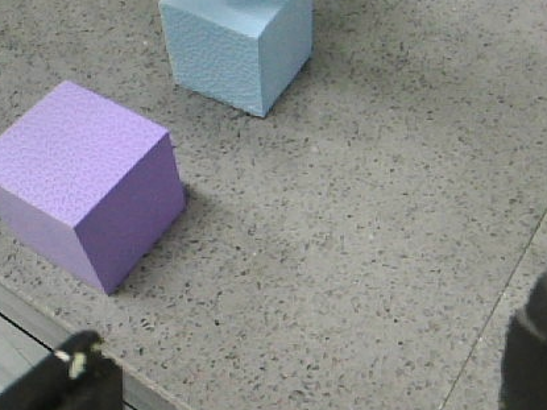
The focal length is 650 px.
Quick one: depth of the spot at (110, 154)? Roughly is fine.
Approx. 28cm.
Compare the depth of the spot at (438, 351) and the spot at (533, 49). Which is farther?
The spot at (533, 49).
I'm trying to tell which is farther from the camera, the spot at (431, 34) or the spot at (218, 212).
The spot at (431, 34).
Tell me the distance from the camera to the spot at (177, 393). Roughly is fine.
Approx. 28cm.
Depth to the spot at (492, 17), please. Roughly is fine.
Approx. 41cm.
